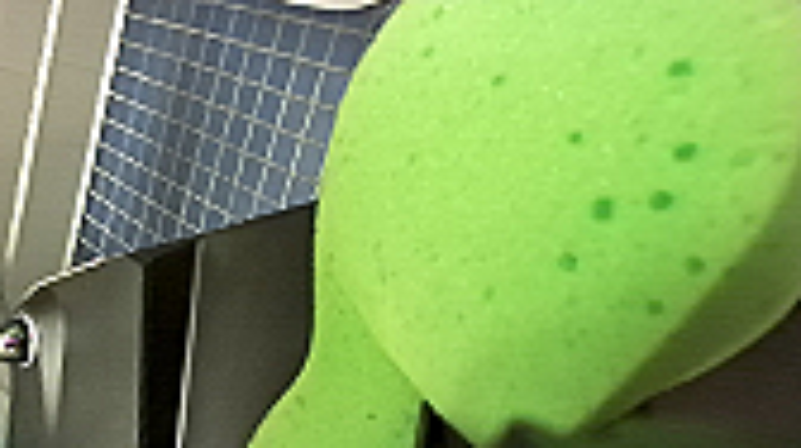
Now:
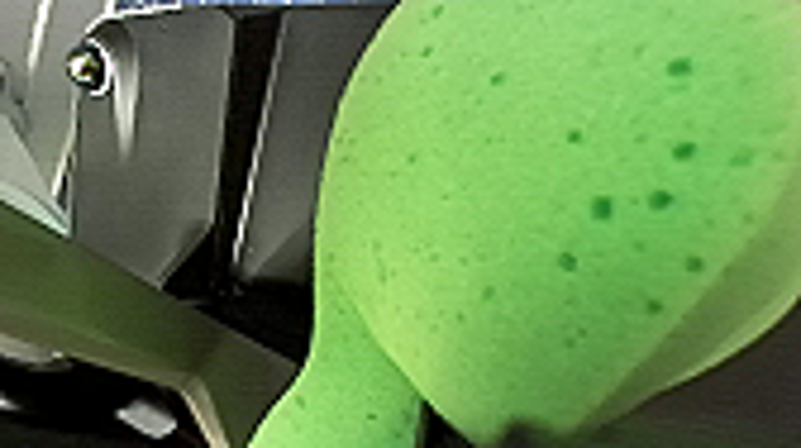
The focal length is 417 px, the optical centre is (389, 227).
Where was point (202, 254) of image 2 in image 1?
out of view
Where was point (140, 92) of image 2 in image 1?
[65, 355]
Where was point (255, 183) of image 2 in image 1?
[185, 432]
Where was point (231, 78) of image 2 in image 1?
[143, 324]
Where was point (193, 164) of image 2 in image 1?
[113, 427]
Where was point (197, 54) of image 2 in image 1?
[112, 306]
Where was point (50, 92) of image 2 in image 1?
hidden
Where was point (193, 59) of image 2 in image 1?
[108, 311]
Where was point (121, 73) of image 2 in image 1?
[46, 339]
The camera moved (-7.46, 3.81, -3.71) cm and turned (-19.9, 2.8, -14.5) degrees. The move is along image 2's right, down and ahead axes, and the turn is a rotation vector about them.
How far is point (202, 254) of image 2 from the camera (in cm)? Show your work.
In image 1: out of view, so can't triangulate
Depth ≈ 37.1 cm
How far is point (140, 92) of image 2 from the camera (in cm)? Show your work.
In image 1: (65, 355)
Lens distortion: small
Corrected for the turn = (65, 355) rotated by (19.9, -2.8, 14.5) degrees = (31, 121)
Parallax in x = 31 − 140 = -109 px
Pixels from centre = 31 − 389 = -358 px
Depth = (focal length × move right − pixels from centre × move ahead) / parallax = (417 × (-7.46) − (-358) × (-3.71)) / (-109) = (-3110.82 − 1328.18) / (-109) = -4439 / (-109) = 40.7 cm
